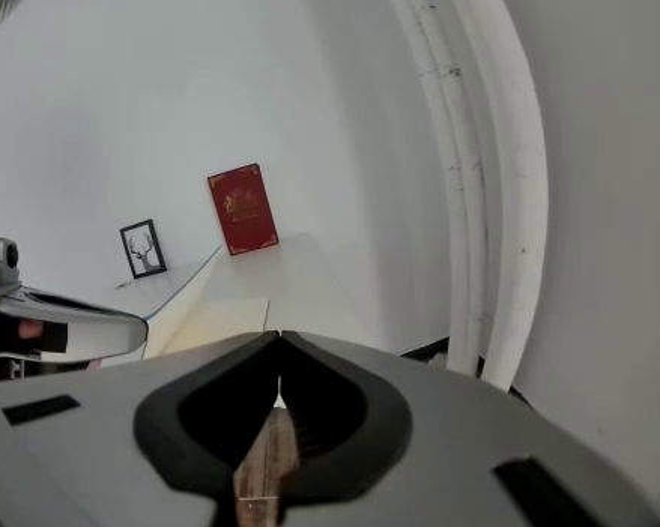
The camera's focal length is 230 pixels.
Prompt: Between the spot at pixel <366, 234> and the spot at pixel <287, 152>, which is at greater depth?
Response: The spot at pixel <366, 234> lies farther out.

Prompt: Between the spot at pixel <421, 60> and the spot at pixel <328, 42>, which is at greater depth?
Response: The spot at pixel <328, 42> lies farther out.

Prompt: depth of the spot at pixel <346, 192>
Use centimetres.
Response: The spot at pixel <346, 192> sits about 71.5 centimeters away.

Prompt: The spot at pixel <346, 192> is how far from the spot at pixel <421, 60>? Use centimetres.
Response: Around 42.9 centimeters.

Prompt: Please tell me the depth of the spot at pixel <146, 98> as seen from the camera. Use centimetres.
Response: It's about 46.9 centimeters away.

Prompt: So how far away from us is the spot at pixel <289, 182> in this picture? Use centimetres.
Response: The depth is 66.9 centimeters.

